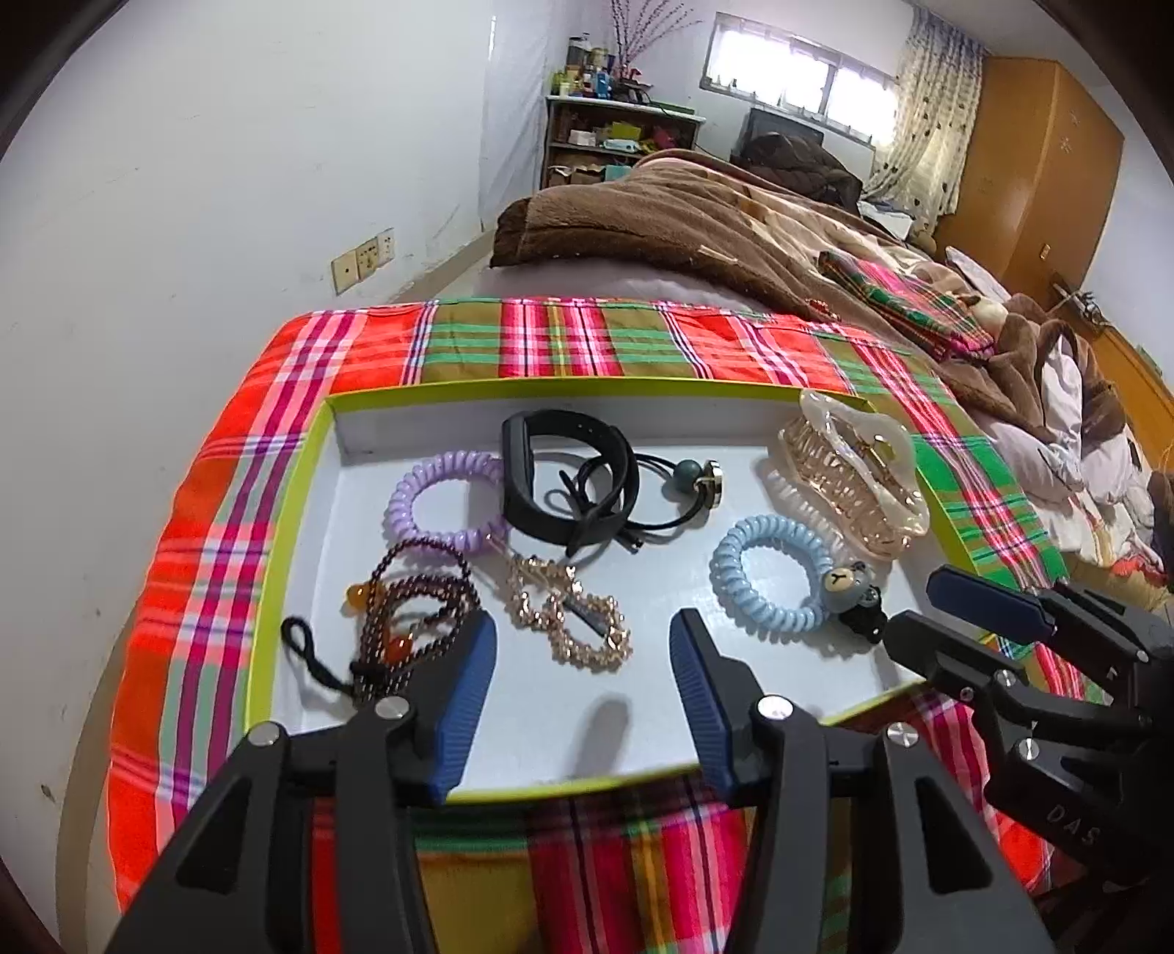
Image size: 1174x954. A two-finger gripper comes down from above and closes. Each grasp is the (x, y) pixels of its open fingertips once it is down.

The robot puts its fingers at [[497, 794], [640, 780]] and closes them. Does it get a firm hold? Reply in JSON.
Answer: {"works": false, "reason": "too_narrow"}

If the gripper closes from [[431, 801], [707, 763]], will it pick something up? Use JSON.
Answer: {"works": true}

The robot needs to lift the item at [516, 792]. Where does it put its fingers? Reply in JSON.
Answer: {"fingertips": [[567, 748], [581, 830]]}

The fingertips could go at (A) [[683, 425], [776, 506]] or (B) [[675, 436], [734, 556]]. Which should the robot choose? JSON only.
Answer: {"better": "B", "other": "misses"}

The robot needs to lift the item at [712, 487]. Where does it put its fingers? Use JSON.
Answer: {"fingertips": [[646, 446], [745, 534]]}

